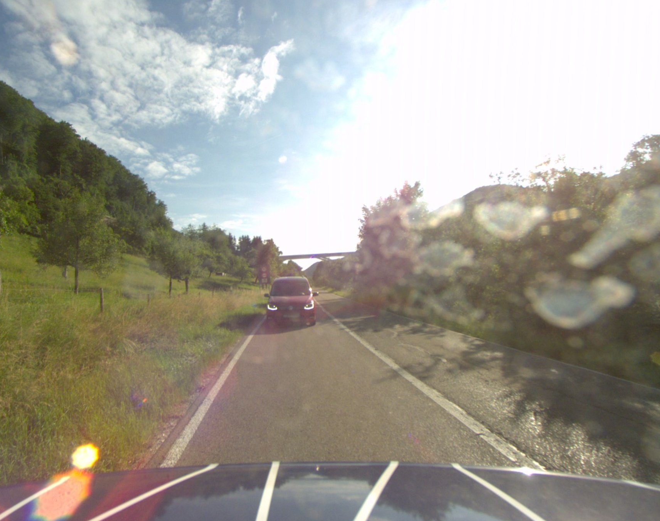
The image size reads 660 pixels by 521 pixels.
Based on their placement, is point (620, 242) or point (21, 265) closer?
point (620, 242)

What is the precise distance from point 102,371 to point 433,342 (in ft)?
25.0

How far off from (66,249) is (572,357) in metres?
19.4

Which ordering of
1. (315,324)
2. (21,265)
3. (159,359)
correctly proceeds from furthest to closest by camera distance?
(21,265), (315,324), (159,359)

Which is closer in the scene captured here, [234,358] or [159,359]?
[159,359]

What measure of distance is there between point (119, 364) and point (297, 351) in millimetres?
3922

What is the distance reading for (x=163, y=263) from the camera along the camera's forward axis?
2388 cm

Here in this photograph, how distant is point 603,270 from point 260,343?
29.1 ft

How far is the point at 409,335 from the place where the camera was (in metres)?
10.5

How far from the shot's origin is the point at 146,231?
171 feet

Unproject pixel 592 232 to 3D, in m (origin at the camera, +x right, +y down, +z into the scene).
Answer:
(6.83, -0.68, 10.67)

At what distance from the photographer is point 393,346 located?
351 inches

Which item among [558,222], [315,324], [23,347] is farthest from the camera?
[315,324]

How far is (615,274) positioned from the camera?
9831 millimetres

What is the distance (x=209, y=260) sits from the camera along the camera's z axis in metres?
58.3

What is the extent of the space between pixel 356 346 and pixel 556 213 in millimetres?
7291

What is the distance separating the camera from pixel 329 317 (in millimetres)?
15998

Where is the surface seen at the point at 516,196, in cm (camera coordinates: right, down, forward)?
(785, -266, 1695)

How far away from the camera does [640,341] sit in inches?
351

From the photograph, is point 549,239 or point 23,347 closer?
point 23,347

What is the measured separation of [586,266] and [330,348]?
691 cm

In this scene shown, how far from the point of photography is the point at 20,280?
17000mm

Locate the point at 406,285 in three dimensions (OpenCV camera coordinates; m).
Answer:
(3.75, 1.35, 18.97)
